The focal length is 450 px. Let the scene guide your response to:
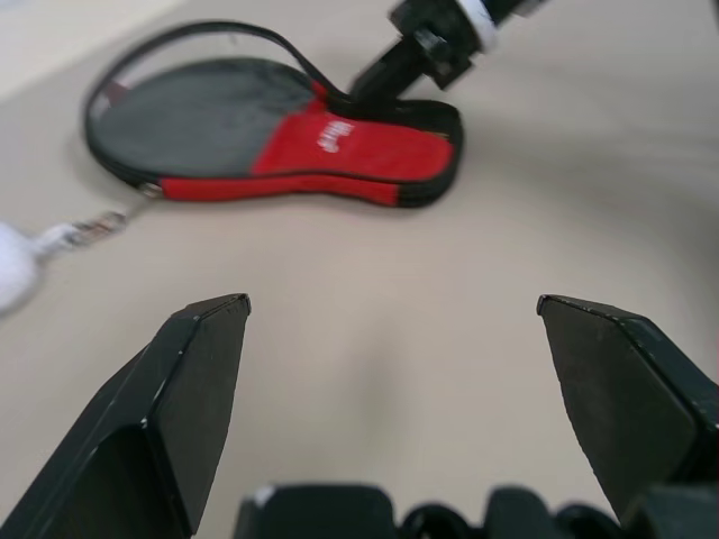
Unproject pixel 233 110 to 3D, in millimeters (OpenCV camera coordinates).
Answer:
(-91, -118, 323)

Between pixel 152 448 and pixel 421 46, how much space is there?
274 millimetres

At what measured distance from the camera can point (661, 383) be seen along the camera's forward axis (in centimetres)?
6.4

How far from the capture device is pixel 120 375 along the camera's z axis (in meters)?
0.065

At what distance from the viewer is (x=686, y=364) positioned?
0.066 m

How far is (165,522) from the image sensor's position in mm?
65

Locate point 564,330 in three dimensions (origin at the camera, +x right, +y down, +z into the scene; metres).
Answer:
(0.044, 0.013, 0.093)

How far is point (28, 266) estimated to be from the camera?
23.4 centimetres

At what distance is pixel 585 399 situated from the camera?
0.271 ft

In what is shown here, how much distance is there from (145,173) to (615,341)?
275 millimetres

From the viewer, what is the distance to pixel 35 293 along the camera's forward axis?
23.2 centimetres

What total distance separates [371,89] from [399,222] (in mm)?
102

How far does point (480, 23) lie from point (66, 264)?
27.0 centimetres

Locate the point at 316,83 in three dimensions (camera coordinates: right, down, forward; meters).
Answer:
(-0.031, -0.140, 0.330)

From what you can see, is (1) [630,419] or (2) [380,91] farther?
(2) [380,91]

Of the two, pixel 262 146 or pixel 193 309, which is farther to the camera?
pixel 262 146

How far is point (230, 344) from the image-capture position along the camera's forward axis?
9.1 centimetres

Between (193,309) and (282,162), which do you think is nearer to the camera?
(193,309)

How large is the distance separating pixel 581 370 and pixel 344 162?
0.219 meters

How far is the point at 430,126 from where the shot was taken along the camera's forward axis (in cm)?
30.3

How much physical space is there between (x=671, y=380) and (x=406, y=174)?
220 millimetres
